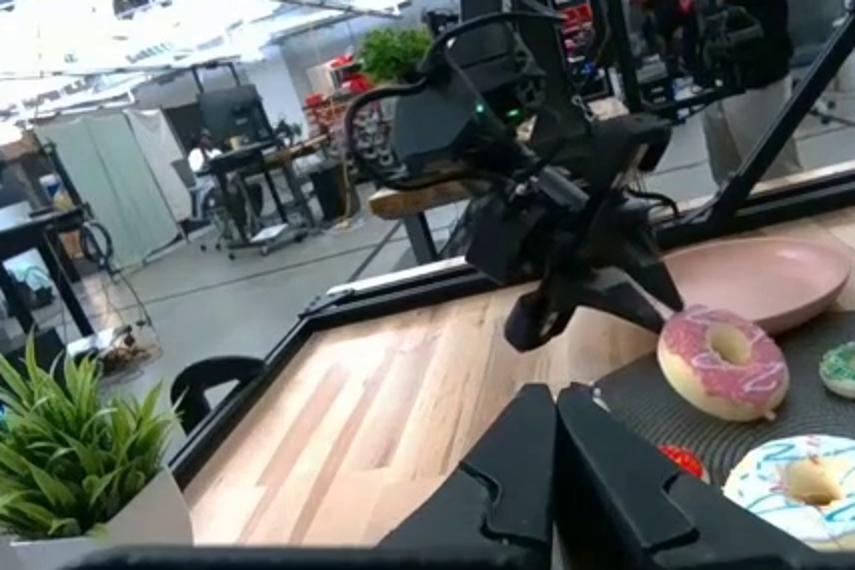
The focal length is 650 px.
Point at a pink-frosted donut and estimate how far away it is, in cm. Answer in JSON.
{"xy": [721, 361], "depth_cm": 39.8}
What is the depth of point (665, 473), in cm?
7.2
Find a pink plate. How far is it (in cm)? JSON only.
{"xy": [773, 279], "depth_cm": 56.2}
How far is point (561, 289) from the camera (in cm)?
46.6
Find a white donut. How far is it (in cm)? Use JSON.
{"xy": [819, 483], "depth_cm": 30.0}
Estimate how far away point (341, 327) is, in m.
0.827
